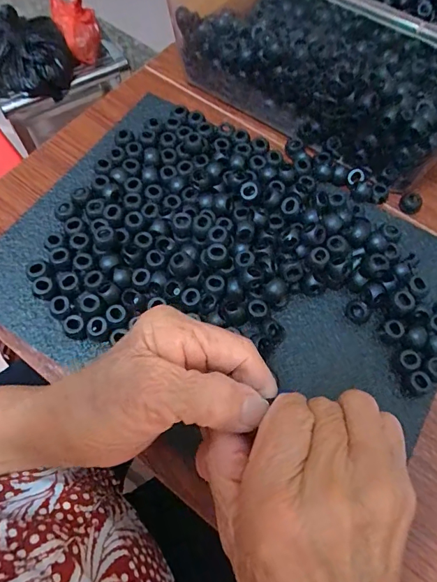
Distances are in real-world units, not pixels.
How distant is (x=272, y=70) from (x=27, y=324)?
0.28 meters

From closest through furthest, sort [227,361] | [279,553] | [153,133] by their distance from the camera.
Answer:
[279,553]
[227,361]
[153,133]

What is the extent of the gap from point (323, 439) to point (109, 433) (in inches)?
3.55

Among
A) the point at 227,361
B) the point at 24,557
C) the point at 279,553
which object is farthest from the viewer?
the point at 24,557

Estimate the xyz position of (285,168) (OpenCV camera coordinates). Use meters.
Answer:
(0.057, -0.103, 0.336)

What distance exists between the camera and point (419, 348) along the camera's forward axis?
0.28 meters

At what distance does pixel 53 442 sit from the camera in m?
0.18

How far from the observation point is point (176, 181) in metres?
0.33

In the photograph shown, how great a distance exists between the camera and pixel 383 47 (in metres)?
0.40

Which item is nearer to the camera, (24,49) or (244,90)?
(244,90)

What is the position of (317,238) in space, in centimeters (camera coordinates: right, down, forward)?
(7.2, -3.9, 29.4)

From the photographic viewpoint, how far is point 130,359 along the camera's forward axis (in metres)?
0.18

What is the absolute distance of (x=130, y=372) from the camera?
17.6cm

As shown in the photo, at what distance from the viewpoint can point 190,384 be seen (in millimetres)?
170

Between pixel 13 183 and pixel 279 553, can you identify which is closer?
pixel 279 553

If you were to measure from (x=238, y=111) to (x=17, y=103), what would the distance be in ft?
2.25

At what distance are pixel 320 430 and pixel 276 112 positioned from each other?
11.91 inches

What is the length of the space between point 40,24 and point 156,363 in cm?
95.1

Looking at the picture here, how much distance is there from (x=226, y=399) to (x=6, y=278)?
22.1 cm

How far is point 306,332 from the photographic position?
29.5 cm

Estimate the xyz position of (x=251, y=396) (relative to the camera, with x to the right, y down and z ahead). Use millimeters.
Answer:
(15, 48, 183)

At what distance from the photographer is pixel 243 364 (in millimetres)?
193

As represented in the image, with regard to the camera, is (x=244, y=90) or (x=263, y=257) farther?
(x=244, y=90)
